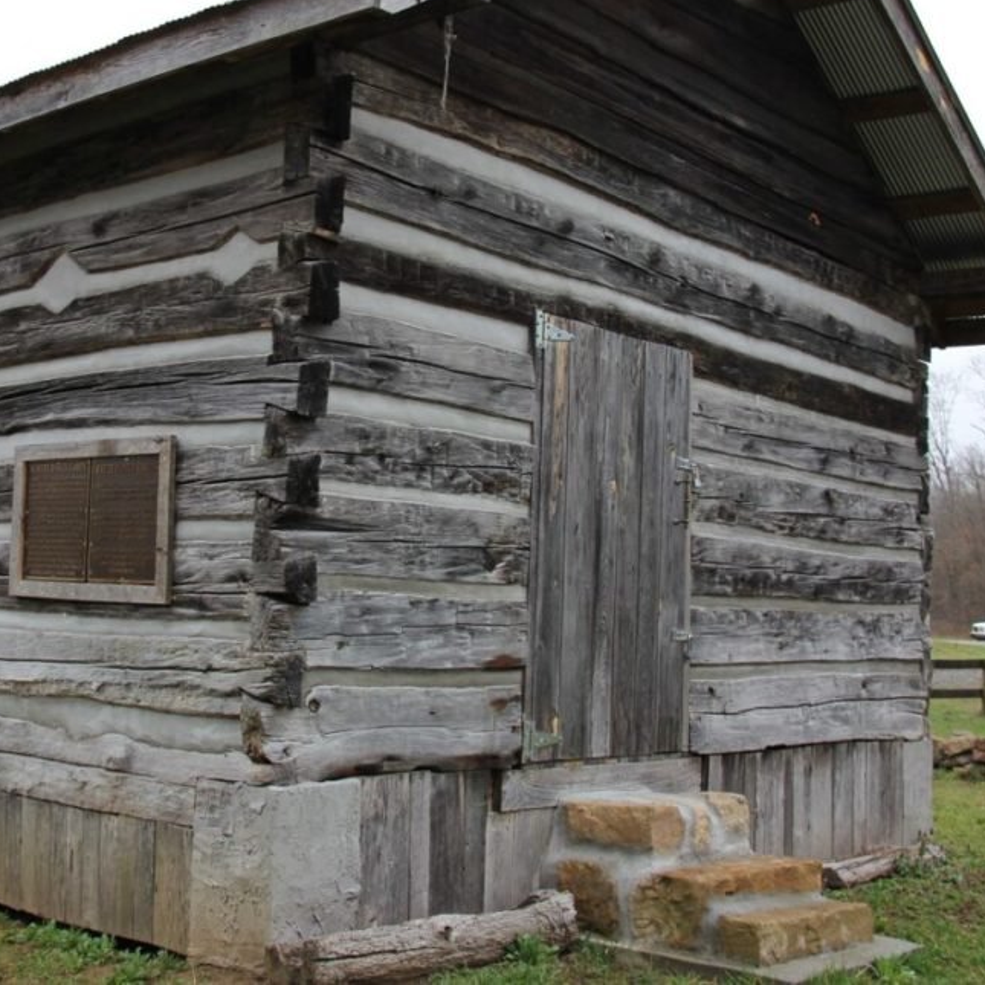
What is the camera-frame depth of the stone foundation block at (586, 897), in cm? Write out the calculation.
Edge pixels: (566, 859), (613, 937)
Physical span parallel to the image plane ≈ 41.4 cm
Span in pixels = √((613 − 566)² + (937 − 859)²) = 91 px
Focal length ≈ 1600 px
Depth = focal length × physical span / span in pixels = 1600 × 41.4 / 91 = 727.9 cm
